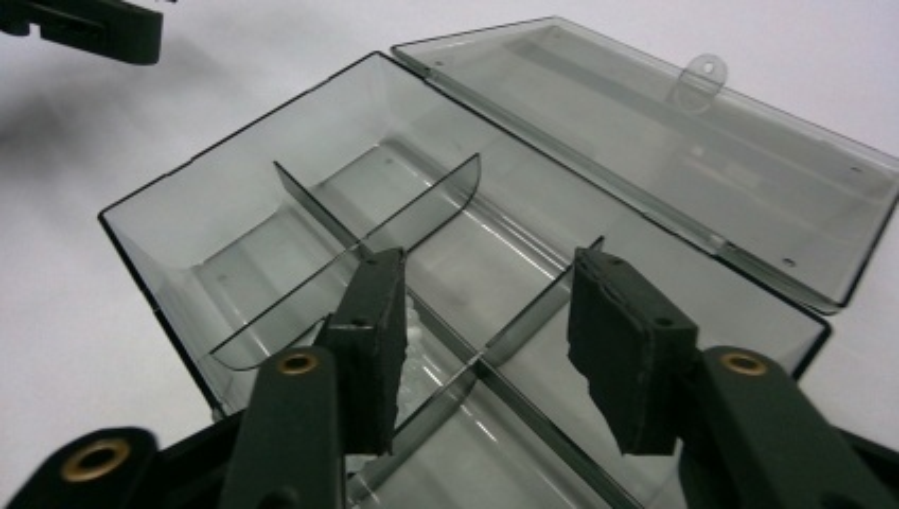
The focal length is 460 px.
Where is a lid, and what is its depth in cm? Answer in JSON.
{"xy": [768, 189], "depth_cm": 18.7}
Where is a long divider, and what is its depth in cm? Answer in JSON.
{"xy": [285, 323], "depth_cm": 15.8}
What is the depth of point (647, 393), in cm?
6.9
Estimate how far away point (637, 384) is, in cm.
7.0
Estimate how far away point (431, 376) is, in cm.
15.6
